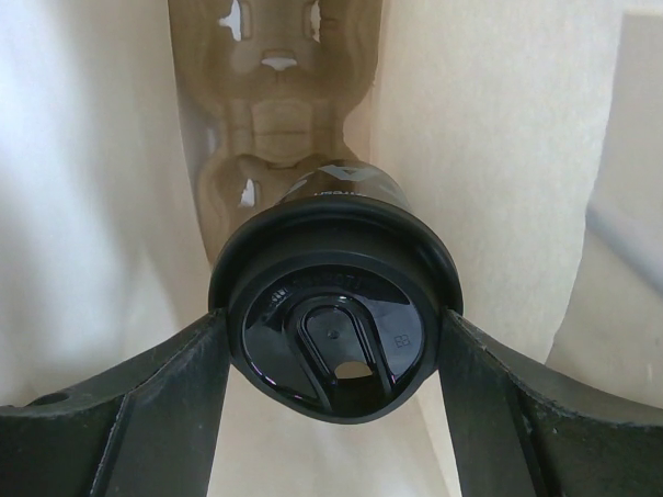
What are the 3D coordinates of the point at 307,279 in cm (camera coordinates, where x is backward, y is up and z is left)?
(-13.2, -0.9, 0.7)

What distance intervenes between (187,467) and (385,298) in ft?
0.228

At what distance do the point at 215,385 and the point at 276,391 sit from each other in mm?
38

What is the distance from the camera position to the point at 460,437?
106mm

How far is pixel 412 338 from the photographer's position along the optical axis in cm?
13.6

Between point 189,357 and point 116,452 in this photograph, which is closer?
point 116,452

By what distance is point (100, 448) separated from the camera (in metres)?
0.060

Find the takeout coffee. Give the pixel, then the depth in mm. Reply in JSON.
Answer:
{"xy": [331, 357], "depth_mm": 144}

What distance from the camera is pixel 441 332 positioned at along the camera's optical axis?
0.419 ft

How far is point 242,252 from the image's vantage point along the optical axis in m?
0.141

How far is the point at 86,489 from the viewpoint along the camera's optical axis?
6.0cm

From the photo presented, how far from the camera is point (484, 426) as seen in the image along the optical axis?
8.8cm

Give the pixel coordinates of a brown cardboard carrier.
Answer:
(274,110)

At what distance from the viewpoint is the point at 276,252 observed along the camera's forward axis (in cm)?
13.2

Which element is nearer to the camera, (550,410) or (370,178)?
(550,410)

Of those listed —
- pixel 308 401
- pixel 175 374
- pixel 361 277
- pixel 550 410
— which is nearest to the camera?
pixel 550 410

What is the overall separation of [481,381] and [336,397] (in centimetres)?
6.9

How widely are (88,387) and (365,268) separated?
3.00 inches

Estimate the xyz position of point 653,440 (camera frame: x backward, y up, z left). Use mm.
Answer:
(-45, -21, -35)
